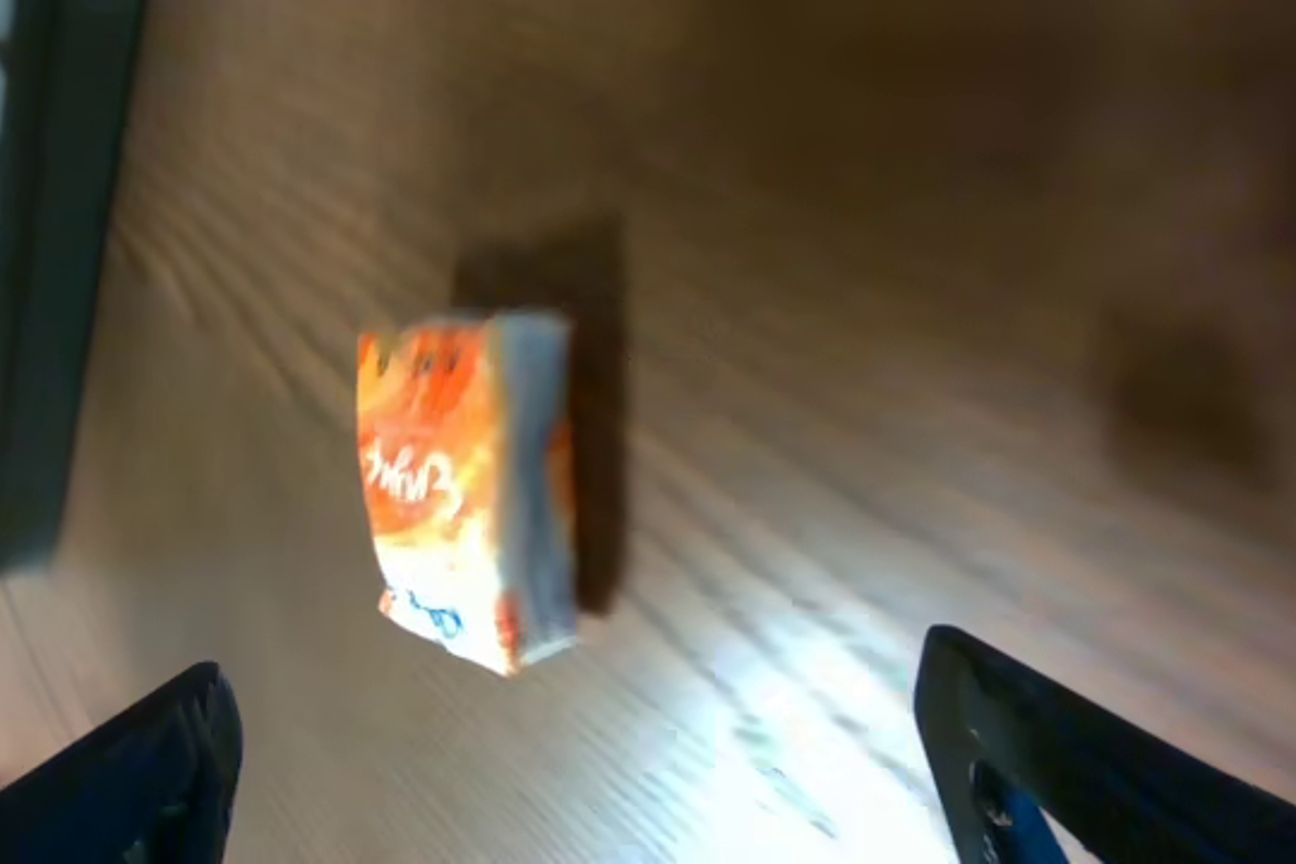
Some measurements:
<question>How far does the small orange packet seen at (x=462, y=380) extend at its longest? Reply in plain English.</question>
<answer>It's 69 mm long.</answer>
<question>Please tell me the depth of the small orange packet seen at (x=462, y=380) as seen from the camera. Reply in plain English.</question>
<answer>The camera is 151 mm from the small orange packet seen at (x=462, y=380).</answer>
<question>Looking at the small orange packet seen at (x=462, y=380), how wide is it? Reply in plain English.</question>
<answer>Probably around 46 mm.</answer>
